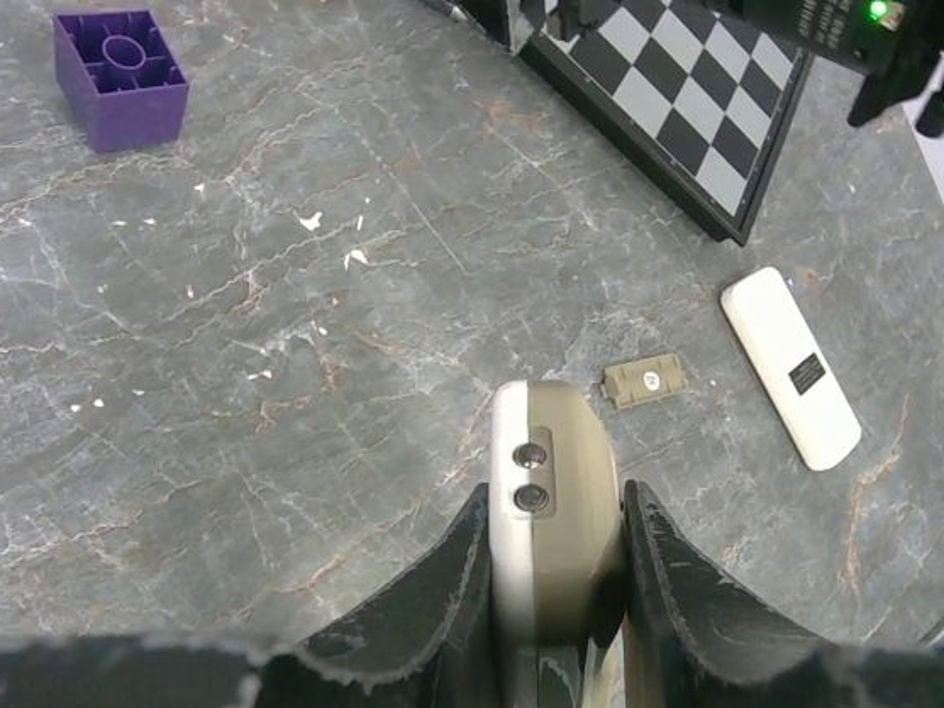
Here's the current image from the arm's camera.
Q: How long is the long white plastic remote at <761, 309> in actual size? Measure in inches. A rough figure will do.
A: ~5 in
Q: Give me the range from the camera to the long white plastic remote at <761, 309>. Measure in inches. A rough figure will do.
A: ~18 in
